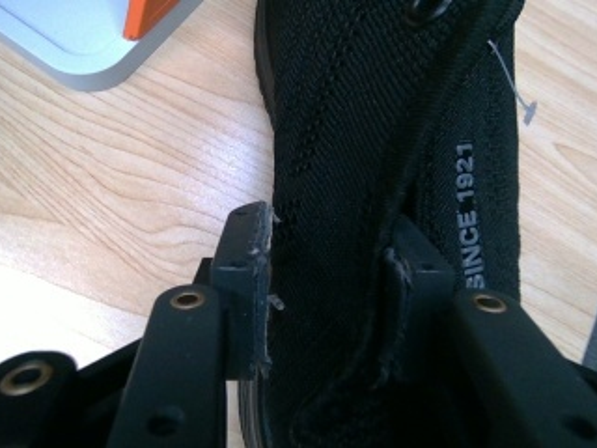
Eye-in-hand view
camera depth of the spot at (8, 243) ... 6.0 in
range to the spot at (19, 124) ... 6.5 in
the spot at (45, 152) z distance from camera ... 6.5 in
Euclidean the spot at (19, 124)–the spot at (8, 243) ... 2.0 in
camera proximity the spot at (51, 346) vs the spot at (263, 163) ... The spot at (51, 346)
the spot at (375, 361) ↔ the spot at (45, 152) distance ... 6.2 in
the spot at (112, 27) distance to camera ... 6.8 in
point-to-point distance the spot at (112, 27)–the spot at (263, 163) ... 3.5 in
